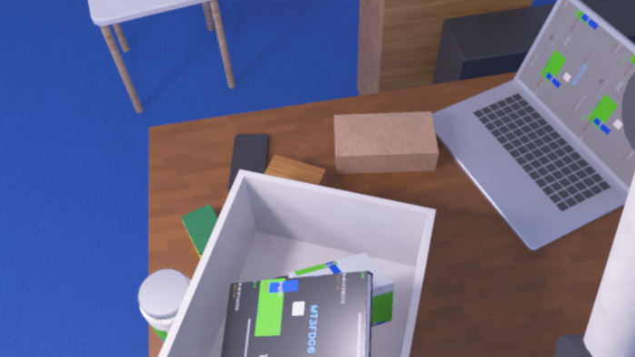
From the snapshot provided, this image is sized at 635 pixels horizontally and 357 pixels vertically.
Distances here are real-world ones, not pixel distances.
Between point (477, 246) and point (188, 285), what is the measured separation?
0.489 metres

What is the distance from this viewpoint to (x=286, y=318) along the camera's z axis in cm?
72.8

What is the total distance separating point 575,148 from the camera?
1076mm

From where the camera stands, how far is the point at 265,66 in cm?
240.7

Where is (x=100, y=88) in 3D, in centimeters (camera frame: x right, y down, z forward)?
(-89.8, -37.2, 236.6)

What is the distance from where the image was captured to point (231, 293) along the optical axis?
793 millimetres

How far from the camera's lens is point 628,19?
163.5 cm

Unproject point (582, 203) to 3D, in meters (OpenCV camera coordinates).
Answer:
(0.466, 0.044, 1.004)

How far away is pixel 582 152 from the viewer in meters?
1.069

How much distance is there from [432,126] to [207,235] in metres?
0.454

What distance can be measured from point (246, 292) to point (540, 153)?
2.048 feet

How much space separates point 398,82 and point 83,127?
4.074 feet

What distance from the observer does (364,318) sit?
670mm

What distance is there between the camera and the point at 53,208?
2.024 metres
